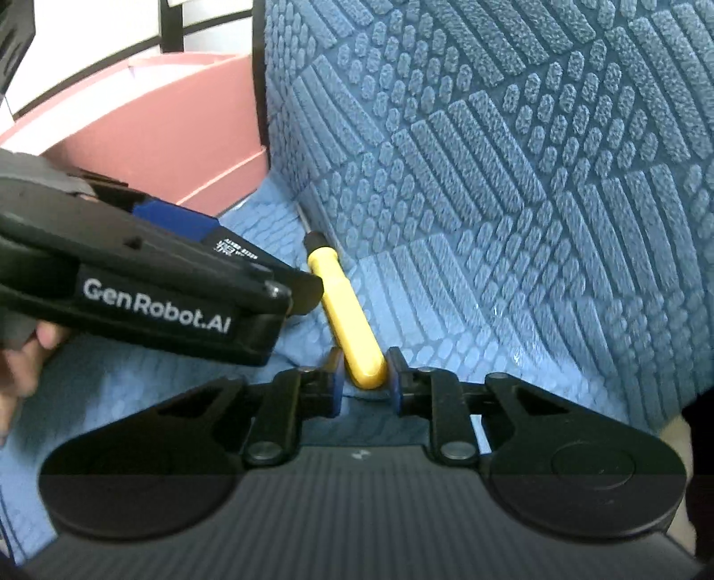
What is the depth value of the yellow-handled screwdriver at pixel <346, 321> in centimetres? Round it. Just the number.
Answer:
15
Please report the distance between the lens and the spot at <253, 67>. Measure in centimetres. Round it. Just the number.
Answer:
20
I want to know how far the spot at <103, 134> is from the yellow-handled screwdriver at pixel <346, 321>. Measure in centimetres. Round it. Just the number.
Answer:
17
